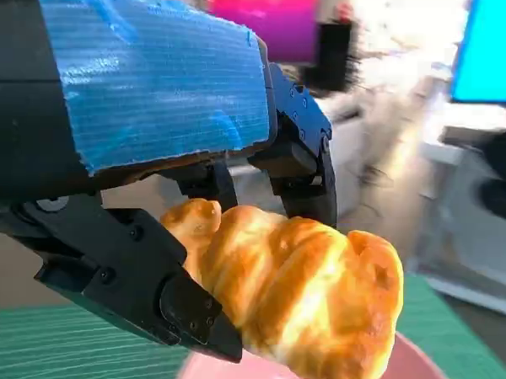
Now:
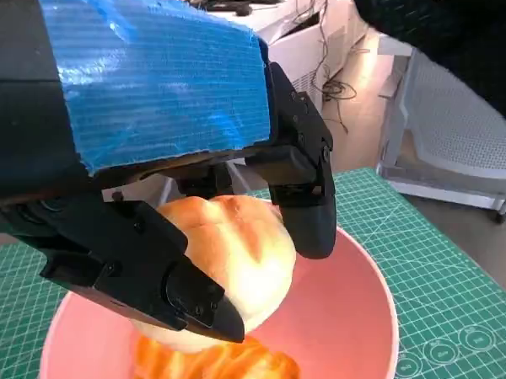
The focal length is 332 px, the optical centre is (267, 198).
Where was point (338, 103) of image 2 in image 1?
[374, 189]
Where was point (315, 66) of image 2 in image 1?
[354, 156]
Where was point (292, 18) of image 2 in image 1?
[340, 111]
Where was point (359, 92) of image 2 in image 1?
[396, 181]
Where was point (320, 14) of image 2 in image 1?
[366, 109]
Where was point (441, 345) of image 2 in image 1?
out of view
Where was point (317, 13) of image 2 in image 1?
[362, 108]
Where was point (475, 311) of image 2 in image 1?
out of view
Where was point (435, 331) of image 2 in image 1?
out of view
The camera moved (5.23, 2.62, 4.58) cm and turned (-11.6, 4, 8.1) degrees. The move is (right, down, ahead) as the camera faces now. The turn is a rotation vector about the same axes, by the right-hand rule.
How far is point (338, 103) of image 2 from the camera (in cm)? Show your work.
Same point in image 1: (374, 189)
Lens distortion: small
Corrected for the turn = (374, 189) rotated by (11.6, -4, -8.1) degrees = (345, 108)
Parallax in x = 345 − 338 = 7 px, too small to triangulate
Depth by eye ≈ 225.2 cm
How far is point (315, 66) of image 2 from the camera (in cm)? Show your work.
Same point in image 1: (354, 156)
Lens distortion: small
Corrected for the turn = (354, 156) rotated by (11.6, -4, -8.1) degrees = (322, 75)
Parallax in y = 75 − 66 = 9 px, too small to triangulate
Depth by eye ≈ 175.9 cm
